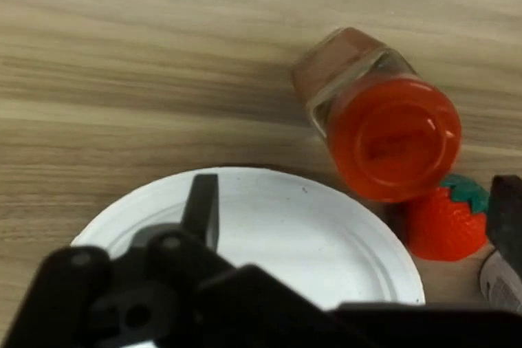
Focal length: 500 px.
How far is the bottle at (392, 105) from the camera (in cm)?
16.7
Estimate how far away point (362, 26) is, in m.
0.26
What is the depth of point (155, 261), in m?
0.11
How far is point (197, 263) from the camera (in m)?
0.11
